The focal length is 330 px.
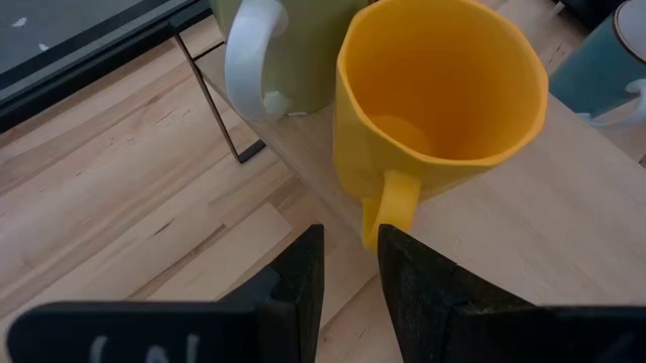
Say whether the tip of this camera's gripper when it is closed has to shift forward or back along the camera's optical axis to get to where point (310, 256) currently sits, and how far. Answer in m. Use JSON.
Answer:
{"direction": "back", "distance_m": 0.030}

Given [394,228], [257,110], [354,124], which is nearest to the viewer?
[394,228]

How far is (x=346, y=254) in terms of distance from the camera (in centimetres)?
34.7

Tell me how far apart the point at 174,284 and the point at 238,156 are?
0.146 metres

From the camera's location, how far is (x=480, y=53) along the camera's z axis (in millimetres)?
150

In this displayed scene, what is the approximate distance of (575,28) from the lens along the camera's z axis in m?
0.489

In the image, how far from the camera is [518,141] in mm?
124

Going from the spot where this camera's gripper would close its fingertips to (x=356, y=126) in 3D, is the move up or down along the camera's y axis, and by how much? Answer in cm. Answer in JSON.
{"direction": "up", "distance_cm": 4.1}

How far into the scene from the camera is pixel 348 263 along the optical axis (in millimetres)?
344

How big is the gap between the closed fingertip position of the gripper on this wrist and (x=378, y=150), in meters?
0.038

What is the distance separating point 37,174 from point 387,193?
393 mm

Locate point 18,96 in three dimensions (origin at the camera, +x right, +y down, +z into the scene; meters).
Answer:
(-0.335, -0.096, 0.353)

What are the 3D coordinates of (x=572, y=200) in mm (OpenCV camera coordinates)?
(177, 11, 232)

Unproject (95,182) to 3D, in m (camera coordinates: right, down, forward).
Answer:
(-0.247, -0.003, 0.347)

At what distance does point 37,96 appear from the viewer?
35.6 centimetres

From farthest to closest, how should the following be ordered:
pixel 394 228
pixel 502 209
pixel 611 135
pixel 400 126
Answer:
pixel 611 135 → pixel 502 209 → pixel 400 126 → pixel 394 228

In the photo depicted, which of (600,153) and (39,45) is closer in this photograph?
(600,153)

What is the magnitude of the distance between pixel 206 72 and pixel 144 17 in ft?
0.796

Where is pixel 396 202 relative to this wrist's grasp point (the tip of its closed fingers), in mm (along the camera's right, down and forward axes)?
(18, -12, 21)

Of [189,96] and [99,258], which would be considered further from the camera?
[189,96]

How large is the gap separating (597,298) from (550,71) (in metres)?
0.371

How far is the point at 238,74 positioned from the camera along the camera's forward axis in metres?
0.131

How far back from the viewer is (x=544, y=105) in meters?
0.130

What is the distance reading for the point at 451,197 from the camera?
8.87 inches

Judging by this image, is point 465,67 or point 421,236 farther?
point 421,236

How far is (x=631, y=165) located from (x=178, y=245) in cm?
40.1

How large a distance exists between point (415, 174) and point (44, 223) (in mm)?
381
